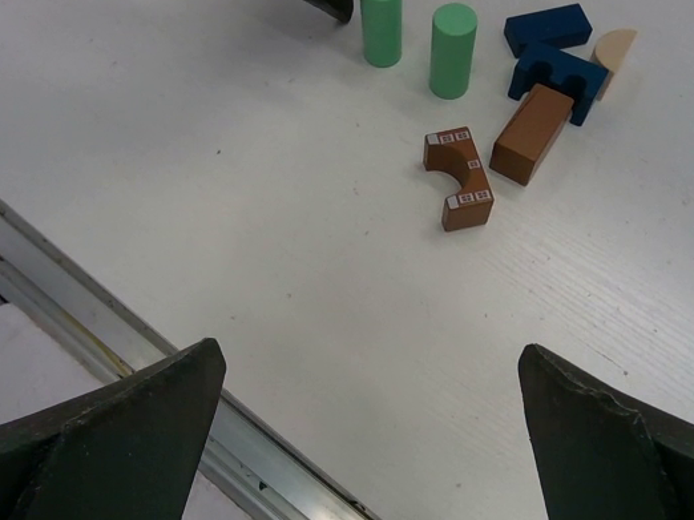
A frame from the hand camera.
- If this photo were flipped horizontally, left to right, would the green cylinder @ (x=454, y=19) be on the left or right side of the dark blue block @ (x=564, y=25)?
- right
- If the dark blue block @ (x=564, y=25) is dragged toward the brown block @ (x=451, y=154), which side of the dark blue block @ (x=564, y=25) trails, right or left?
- right
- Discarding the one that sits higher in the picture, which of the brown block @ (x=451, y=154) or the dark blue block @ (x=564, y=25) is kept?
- the brown block
